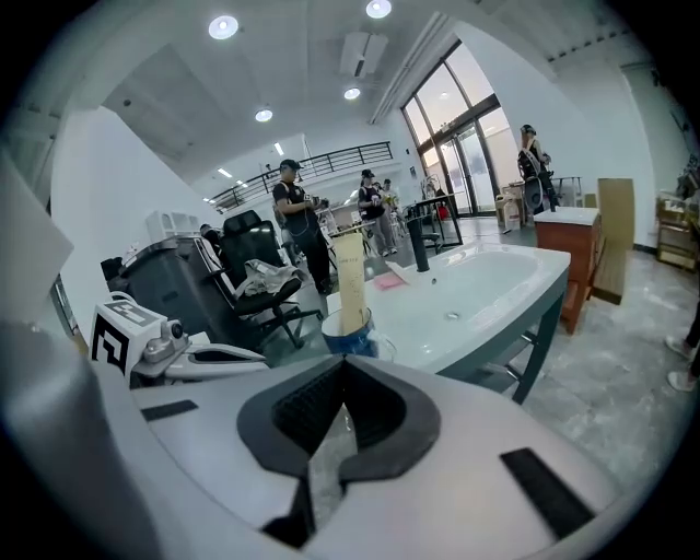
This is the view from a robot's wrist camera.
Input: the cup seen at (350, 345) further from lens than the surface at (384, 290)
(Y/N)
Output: N
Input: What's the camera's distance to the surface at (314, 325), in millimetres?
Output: about 1399 mm
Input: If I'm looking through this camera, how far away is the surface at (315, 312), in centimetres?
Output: about 141.8 cm
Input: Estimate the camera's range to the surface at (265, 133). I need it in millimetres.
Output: about 4316 mm
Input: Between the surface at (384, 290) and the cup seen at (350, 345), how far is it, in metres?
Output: about 0.329 m
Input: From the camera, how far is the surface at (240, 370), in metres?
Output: about 0.132 m
